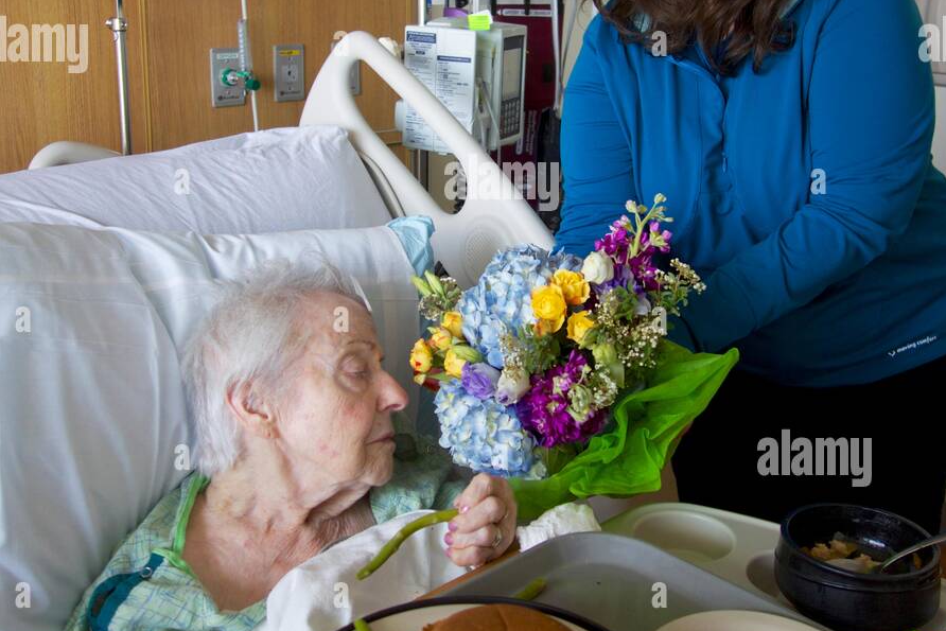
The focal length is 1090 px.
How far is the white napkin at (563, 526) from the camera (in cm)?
117.5
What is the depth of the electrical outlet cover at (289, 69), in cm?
313.7
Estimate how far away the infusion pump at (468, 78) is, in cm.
246.7
